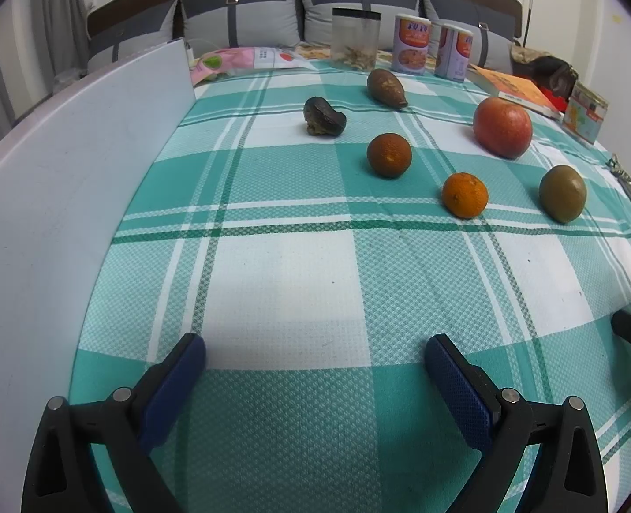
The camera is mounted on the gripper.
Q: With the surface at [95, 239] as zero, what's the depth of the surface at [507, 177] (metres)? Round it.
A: 0.06 m
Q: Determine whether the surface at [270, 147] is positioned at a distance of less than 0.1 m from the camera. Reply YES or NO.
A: NO
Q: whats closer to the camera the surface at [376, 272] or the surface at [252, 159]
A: the surface at [376, 272]
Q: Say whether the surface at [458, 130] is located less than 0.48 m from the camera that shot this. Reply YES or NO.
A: YES
